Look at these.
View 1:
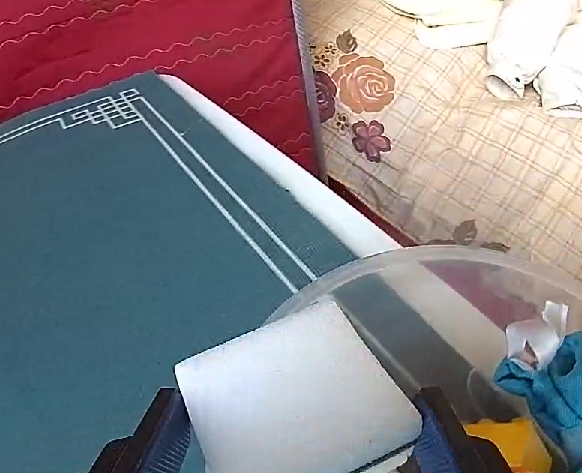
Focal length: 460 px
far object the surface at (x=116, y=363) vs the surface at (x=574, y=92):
the surface at (x=574, y=92)
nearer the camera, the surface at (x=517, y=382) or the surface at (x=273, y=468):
the surface at (x=273, y=468)
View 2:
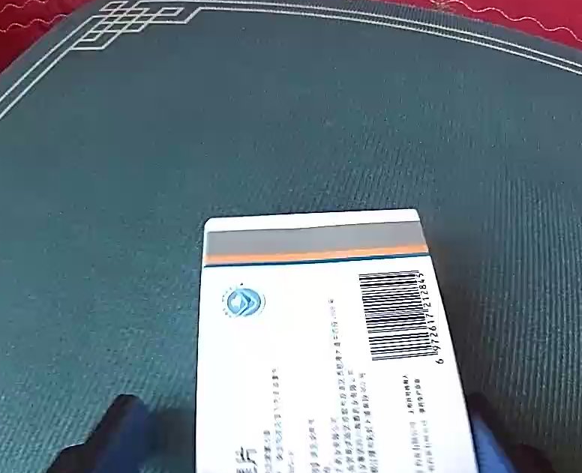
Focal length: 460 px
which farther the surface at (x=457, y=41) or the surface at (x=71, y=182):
the surface at (x=457, y=41)
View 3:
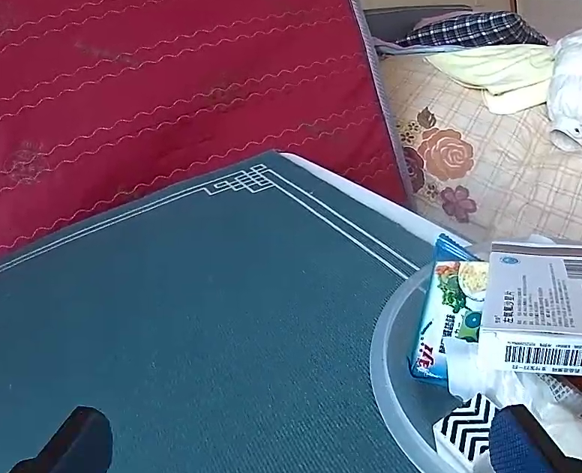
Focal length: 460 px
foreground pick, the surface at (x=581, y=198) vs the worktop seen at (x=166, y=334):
the worktop seen at (x=166, y=334)
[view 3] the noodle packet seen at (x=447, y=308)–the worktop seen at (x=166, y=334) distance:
20.3 cm
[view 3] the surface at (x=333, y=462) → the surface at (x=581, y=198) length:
84.8 cm
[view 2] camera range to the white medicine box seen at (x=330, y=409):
9.8 cm
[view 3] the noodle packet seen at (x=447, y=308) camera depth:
25.6 cm
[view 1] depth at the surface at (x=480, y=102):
83.7 cm
